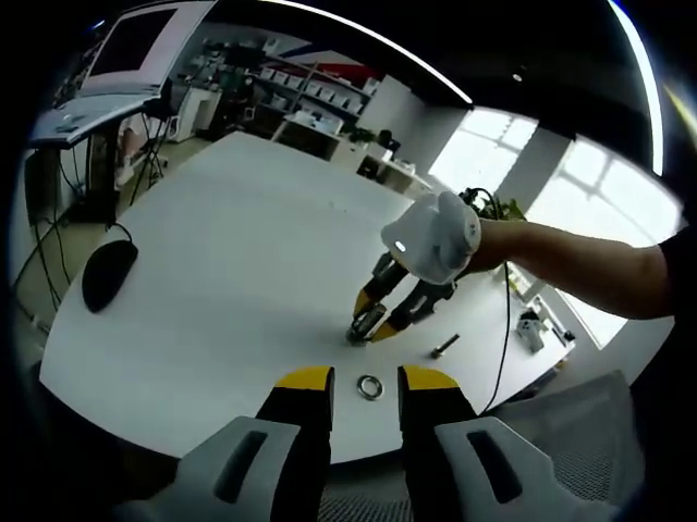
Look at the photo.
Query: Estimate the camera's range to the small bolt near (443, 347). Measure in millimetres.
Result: 355 mm.
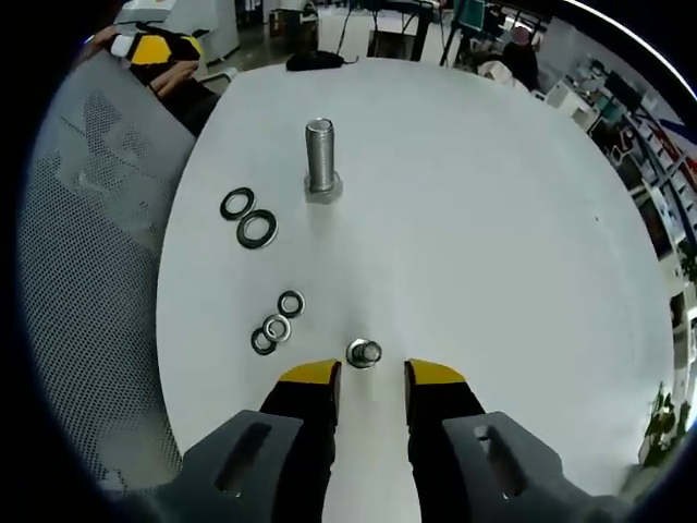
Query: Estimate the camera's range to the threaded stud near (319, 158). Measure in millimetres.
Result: 150 mm.
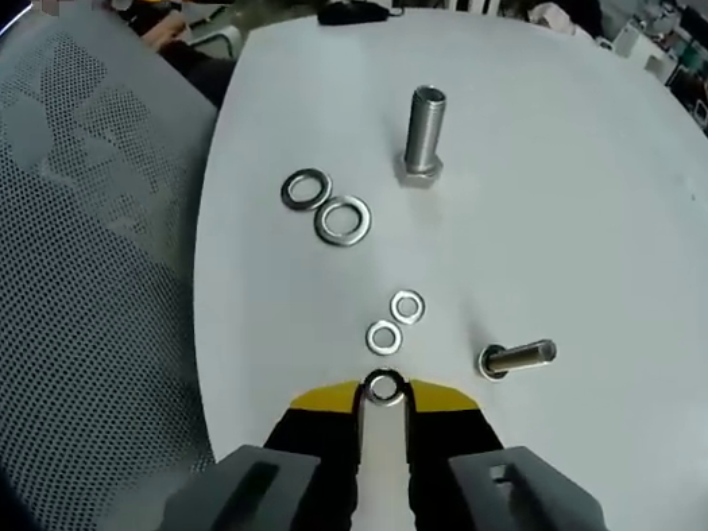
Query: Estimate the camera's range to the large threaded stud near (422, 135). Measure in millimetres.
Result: 151 mm.
